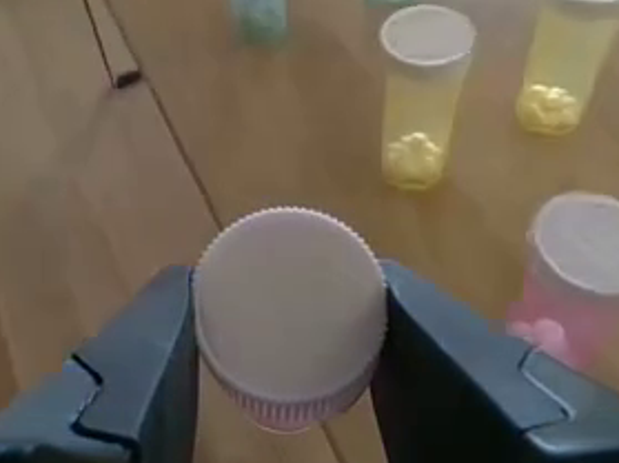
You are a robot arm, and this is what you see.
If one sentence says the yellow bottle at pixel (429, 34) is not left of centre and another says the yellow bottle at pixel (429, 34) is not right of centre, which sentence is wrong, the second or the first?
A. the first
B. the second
B

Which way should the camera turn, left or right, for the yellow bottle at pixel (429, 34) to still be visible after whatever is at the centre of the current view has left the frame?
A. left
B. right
B

